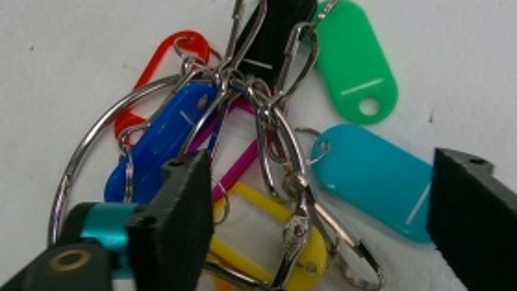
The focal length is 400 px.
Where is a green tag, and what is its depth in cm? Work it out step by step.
Pixel: (353, 60)
Endpoints: (329, 13), (377, 120)
Apparent size = sqrt((377 - 329)^2 + (120 - 13)^2) = 117 px
Physical size: about 4.0 cm
Depth = focal length * physical size / apparent size = 400 * 4.0 / 117 = 13.7 cm
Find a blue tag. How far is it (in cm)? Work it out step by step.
Pixel: (365, 169)
Endpoints: (363, 209), (398, 146)
Apparent size = sqrt((398 - 363)^2 + (209 - 146)^2) = 72 px
Physical size: about 2.1 cm
Depth = focal length * physical size / apparent size = 400 * 2.1 / 72 = 11.7 cm
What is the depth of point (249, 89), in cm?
12.3
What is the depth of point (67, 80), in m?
0.149
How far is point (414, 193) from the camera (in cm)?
11.4
